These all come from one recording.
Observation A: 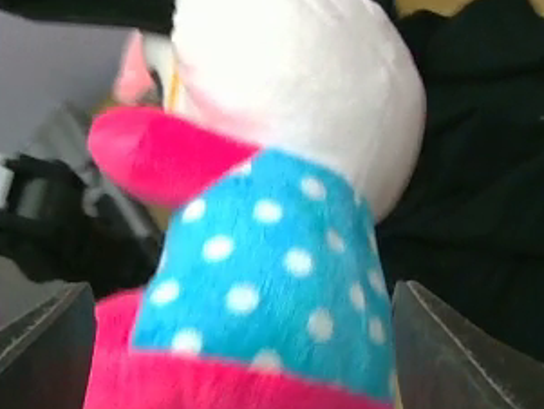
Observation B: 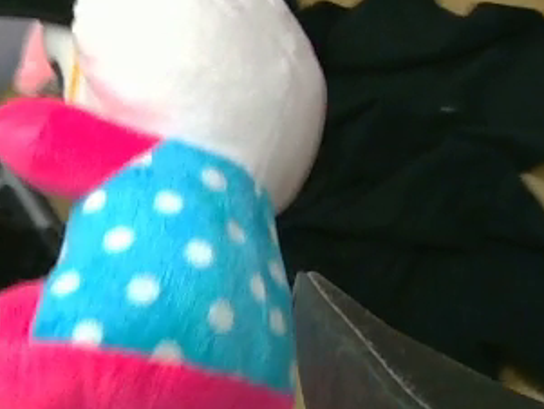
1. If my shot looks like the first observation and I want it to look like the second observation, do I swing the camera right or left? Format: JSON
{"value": "right"}
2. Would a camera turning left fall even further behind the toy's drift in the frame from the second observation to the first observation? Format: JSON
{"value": "yes"}
